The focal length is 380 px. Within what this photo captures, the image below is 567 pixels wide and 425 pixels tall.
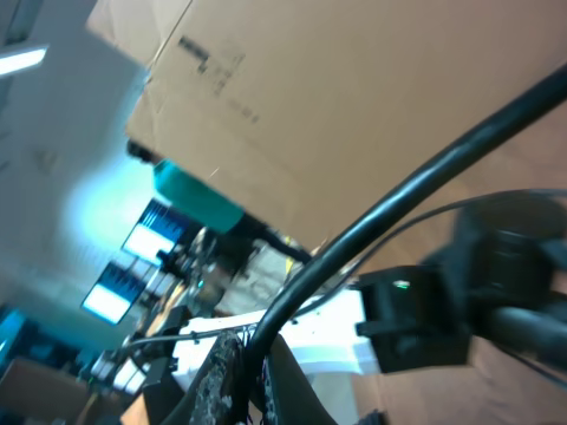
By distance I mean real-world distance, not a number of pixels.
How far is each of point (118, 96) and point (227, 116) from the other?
9.623ft

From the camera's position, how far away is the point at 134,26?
2.545ft

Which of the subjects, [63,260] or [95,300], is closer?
[95,300]

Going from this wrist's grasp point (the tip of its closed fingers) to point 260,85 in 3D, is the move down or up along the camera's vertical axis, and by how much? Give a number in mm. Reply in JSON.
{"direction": "up", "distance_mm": 314}

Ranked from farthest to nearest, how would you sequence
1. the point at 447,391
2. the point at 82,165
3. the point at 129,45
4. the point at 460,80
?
the point at 82,165 > the point at 460,80 > the point at 129,45 > the point at 447,391

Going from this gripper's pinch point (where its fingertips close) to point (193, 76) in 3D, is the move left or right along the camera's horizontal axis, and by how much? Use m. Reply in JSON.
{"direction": "left", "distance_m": 0.193}

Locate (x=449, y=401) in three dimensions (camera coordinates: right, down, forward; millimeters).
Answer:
(251, 288, 595)

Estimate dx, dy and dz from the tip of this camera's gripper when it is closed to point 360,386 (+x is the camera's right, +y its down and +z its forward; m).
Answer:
(0.156, 0.306, 0.661)

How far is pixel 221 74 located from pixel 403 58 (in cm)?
39.0

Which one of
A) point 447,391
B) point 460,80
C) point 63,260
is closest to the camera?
point 447,391

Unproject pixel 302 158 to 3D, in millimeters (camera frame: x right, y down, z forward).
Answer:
(45, -129, 923)

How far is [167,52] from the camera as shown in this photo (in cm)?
80.3

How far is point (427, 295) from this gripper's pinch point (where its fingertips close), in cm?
26.0

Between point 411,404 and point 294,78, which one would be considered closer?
point 411,404

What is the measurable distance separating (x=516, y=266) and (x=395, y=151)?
0.691 m

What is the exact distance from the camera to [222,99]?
33.63 inches

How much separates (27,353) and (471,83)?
16.158ft

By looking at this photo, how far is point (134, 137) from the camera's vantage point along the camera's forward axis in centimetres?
88.2

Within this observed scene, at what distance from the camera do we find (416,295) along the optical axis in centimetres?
31.8

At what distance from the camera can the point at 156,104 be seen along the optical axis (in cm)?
85.1

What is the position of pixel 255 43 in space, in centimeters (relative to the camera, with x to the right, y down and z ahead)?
(-5.9, -35.7, 80.1)

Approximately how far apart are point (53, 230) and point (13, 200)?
487 mm

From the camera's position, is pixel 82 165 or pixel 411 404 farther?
pixel 82 165

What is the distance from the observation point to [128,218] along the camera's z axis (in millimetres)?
3867

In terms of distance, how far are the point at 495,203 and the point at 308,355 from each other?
7.37 inches

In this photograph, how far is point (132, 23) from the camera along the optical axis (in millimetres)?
773

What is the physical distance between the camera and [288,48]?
807 mm
